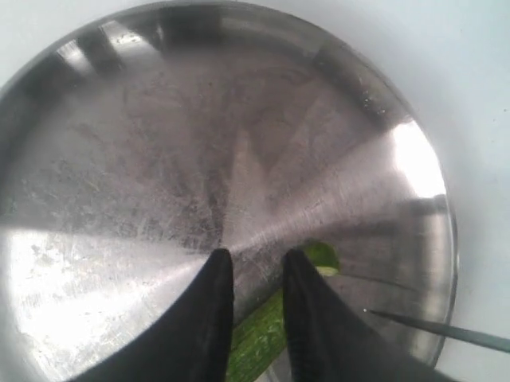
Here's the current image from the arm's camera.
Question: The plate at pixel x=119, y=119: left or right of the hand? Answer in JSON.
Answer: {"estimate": "left"}

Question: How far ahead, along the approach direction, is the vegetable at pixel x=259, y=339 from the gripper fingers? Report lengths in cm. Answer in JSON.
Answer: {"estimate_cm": 4.8}

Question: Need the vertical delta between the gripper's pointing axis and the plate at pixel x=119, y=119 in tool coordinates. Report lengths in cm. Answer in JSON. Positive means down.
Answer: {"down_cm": -2.6}

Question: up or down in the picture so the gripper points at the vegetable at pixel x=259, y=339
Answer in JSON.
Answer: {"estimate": "down"}

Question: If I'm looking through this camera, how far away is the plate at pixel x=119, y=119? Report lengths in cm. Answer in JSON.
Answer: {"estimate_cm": 20.4}

